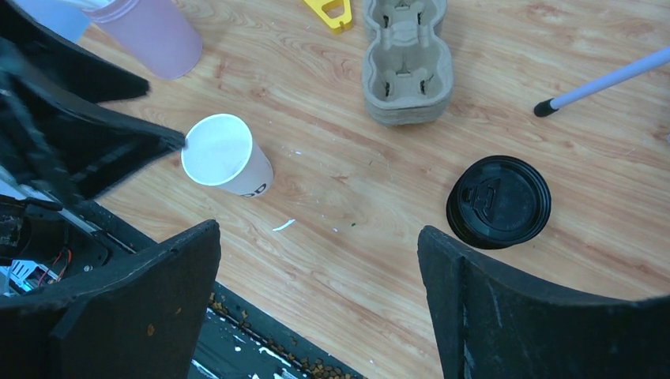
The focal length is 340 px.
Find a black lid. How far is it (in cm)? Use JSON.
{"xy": [498, 203], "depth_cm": 35.3}
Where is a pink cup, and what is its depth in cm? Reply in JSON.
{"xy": [145, 24], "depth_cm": 47.1}
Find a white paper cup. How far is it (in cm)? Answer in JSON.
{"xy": [224, 159], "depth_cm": 45.3}
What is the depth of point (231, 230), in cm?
47.9
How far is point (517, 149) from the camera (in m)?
0.436
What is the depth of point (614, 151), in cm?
41.4
